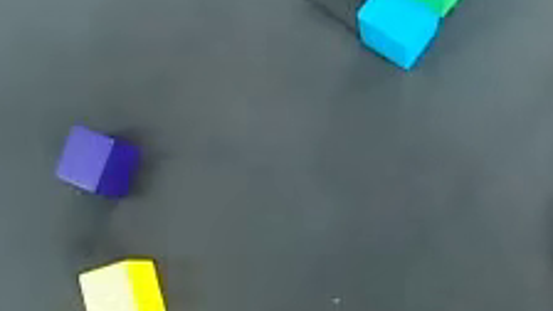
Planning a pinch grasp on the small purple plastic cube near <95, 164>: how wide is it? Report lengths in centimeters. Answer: 4.3 centimeters.
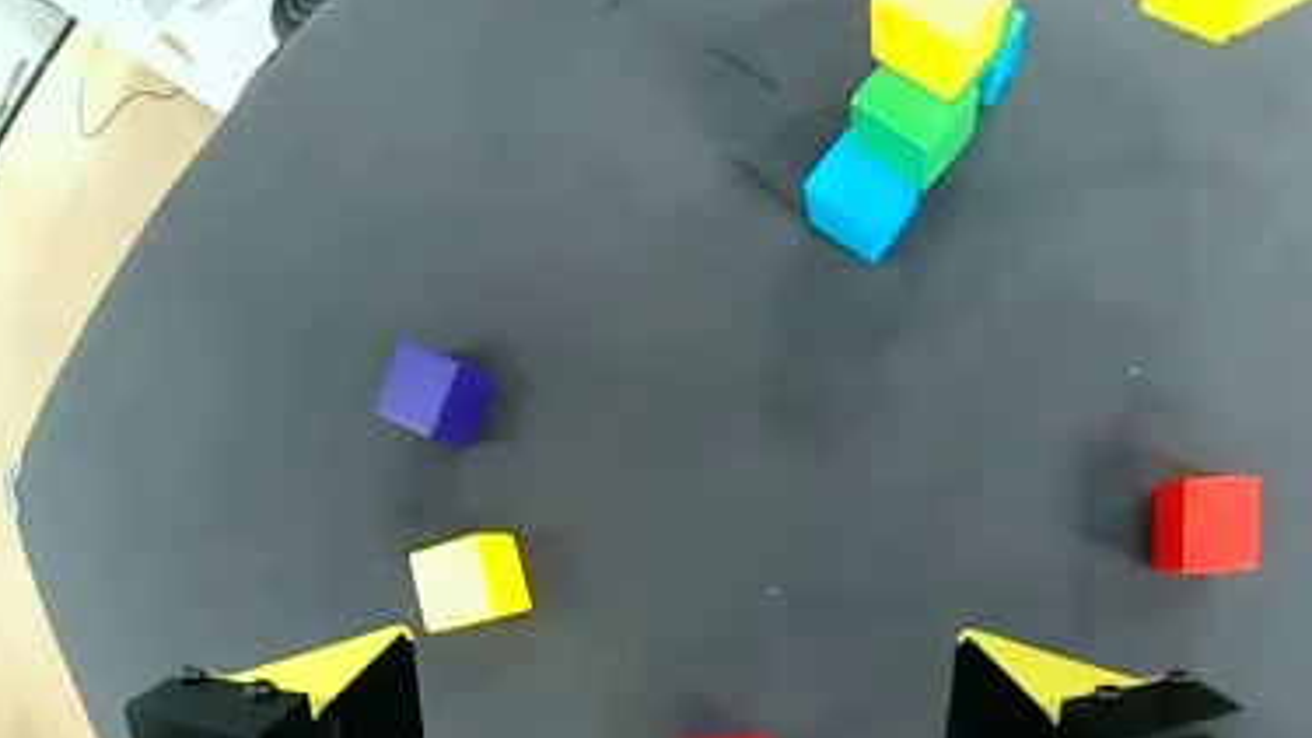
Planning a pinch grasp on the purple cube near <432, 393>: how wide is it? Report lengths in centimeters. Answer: 4.3 centimeters.
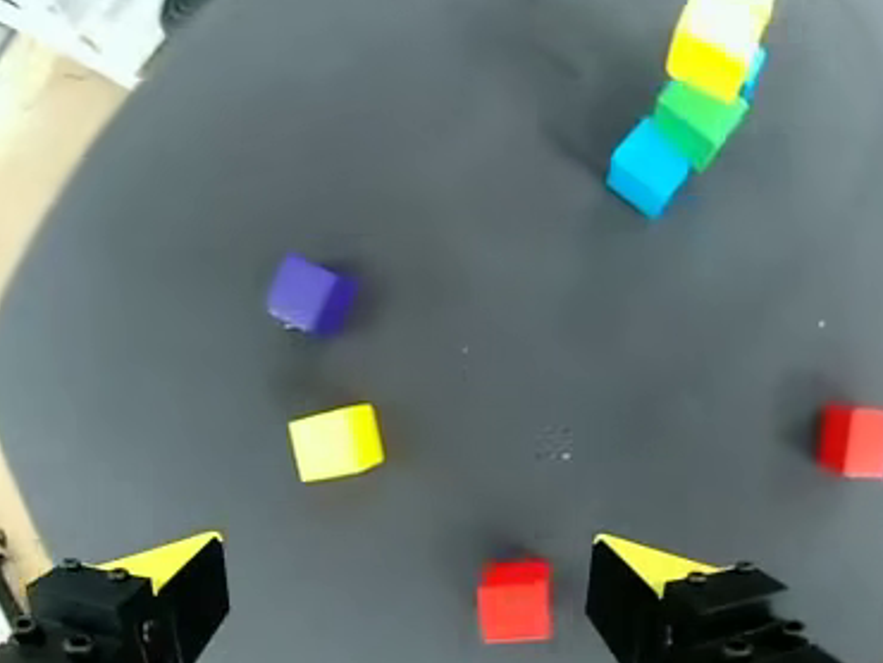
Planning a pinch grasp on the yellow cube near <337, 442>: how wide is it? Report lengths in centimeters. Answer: 4.3 centimeters.
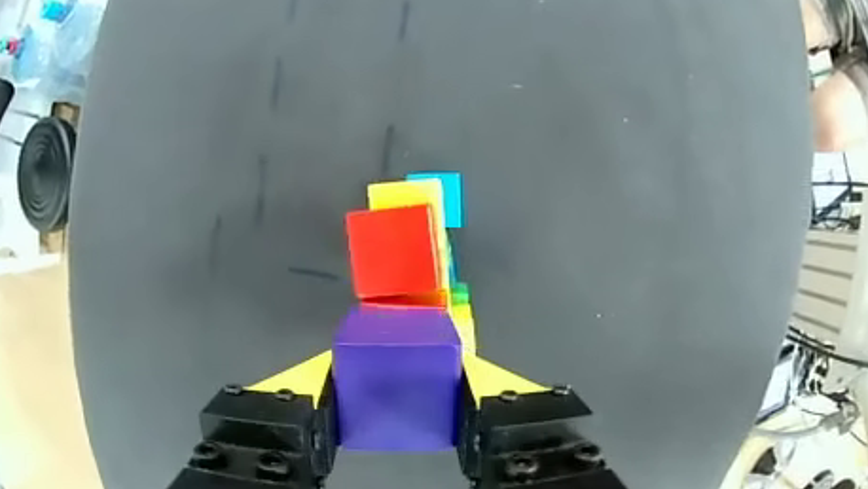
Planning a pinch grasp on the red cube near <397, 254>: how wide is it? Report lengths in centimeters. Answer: 3.0 centimeters.
